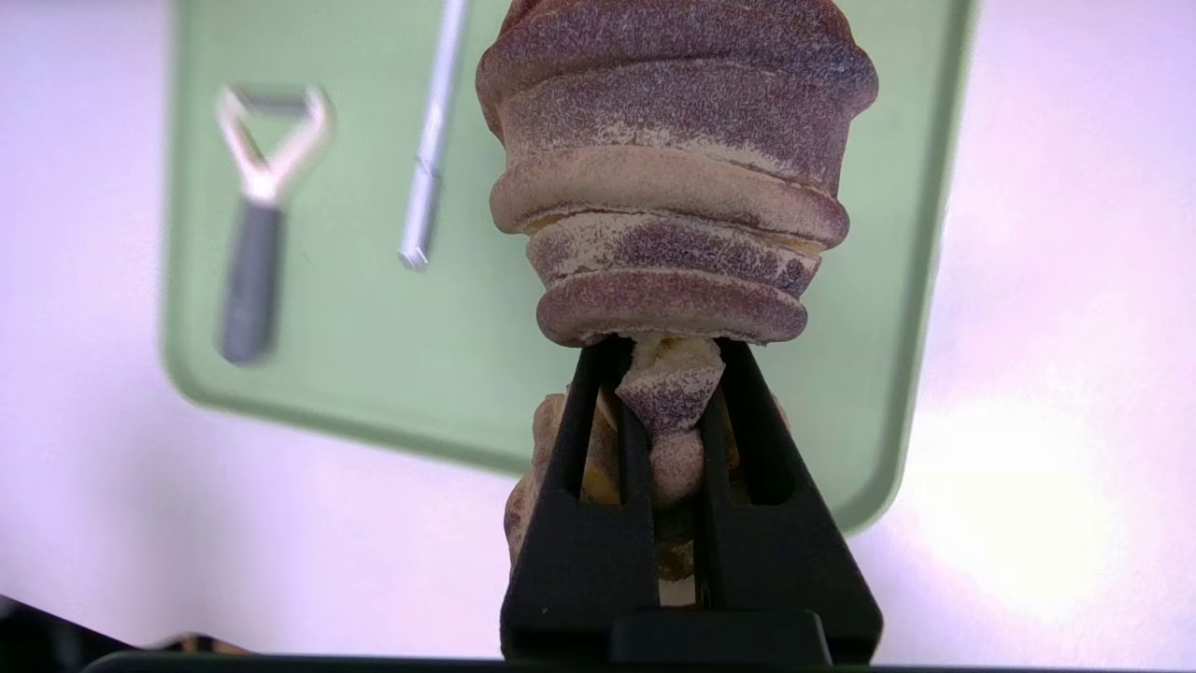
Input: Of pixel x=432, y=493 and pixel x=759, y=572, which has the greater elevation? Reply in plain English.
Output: The one that's higher is pixel x=759, y=572.
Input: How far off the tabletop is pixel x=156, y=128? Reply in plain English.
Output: Pixel x=156, y=128 is 0.0 cm above the tabletop.
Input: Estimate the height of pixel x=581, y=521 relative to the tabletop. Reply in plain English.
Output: Relative to the tabletop, the height of pixel x=581, y=521 is 19.1 cm.
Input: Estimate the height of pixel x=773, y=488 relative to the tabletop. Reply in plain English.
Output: Pixel x=773, y=488 is 17.3 cm above the tabletop.
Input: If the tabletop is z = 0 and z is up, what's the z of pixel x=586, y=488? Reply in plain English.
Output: Measured up from the tabletop, pixel x=586, y=488 is at 18.3 cm.
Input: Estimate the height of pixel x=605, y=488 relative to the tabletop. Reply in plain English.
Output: Relative to the tabletop, the height of pixel x=605, y=488 is 18.2 cm.
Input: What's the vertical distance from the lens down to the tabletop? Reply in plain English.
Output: The lens's height over the tabletop is 26.0 cm.
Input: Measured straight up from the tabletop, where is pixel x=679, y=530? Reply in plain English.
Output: Pixel x=679, y=530 is 17.4 cm above the tabletop.
